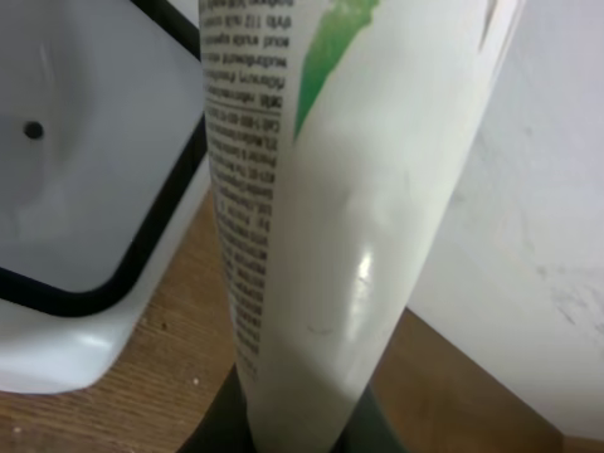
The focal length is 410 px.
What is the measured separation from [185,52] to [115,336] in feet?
0.289

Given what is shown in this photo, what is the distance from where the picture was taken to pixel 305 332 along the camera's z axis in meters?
0.061

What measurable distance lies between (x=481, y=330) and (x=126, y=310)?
0.332 m

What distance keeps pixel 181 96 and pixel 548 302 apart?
0.283 m

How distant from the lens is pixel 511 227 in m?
0.227

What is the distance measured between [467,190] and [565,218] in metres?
0.051

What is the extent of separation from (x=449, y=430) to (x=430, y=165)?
1.334 ft

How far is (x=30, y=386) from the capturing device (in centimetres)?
12.1

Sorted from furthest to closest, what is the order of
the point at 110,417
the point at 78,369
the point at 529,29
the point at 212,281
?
1. the point at 212,281
2. the point at 110,417
3. the point at 529,29
4. the point at 78,369

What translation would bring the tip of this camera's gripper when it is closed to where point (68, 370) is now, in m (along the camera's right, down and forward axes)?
(-0.062, 0.006, 0.017)

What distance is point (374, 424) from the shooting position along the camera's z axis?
62 mm

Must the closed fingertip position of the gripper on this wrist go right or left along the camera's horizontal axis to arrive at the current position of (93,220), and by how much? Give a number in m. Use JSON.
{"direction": "left", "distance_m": 0.054}

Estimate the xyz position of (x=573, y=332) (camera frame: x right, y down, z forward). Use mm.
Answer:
(210, 82, 320)

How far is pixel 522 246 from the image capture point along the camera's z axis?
0.240 metres

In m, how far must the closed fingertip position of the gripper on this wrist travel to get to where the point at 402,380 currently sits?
0.279

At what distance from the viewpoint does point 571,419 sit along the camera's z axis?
0.551m

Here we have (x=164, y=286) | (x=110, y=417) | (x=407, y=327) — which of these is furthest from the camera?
(x=407, y=327)

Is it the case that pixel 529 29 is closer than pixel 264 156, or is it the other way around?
pixel 264 156

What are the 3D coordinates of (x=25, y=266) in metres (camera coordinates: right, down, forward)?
(-0.069, 0.010, 0.100)

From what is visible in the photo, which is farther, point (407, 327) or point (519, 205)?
point (407, 327)

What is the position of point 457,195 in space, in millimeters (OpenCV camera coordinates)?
(81, -16, 216)

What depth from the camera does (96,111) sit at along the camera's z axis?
109mm

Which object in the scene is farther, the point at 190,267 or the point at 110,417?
the point at 190,267

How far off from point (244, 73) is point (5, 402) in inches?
6.28

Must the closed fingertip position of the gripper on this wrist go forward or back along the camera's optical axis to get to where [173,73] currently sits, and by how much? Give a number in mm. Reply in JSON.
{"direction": "forward", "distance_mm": 27}

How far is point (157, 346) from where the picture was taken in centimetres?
19.1

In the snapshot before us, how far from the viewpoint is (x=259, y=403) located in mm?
68
